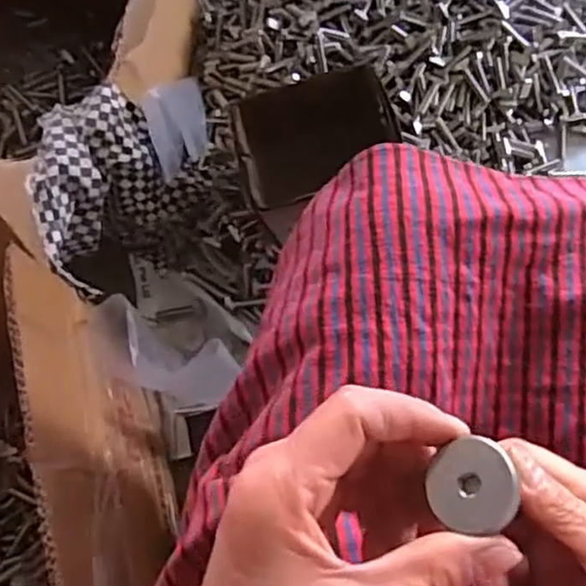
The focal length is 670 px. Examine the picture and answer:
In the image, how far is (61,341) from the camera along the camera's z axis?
59.4 cm

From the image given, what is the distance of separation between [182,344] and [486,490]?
58.2 centimetres

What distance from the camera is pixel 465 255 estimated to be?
13.91 inches

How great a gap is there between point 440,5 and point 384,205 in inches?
21.18

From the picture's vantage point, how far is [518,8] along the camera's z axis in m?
0.773

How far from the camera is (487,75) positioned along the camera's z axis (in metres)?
0.735

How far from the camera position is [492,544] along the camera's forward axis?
0.209 meters

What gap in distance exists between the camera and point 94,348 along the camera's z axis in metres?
0.627

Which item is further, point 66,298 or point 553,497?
point 66,298

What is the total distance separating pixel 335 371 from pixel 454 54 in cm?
53.3

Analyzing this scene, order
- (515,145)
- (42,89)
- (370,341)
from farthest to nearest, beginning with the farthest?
(42,89) → (515,145) → (370,341)

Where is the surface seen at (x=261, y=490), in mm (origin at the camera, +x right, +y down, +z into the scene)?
(-8, 59, 209)

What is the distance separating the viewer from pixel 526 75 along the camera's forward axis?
2.466 ft

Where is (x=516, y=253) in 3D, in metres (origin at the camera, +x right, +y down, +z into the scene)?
(0.126, -0.022, 0.359)

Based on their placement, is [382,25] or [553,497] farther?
[382,25]

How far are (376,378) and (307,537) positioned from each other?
13.8 cm

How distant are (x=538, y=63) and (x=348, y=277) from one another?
0.554 meters

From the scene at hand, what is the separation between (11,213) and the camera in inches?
27.90

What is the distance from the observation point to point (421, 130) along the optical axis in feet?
2.383

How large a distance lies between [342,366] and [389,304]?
0.130 ft

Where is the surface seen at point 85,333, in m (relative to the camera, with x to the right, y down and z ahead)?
(-0.176, 0.034, 0.624)

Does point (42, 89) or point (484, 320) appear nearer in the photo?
point (484, 320)

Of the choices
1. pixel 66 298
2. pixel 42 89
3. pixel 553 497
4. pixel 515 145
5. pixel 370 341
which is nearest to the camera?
pixel 553 497
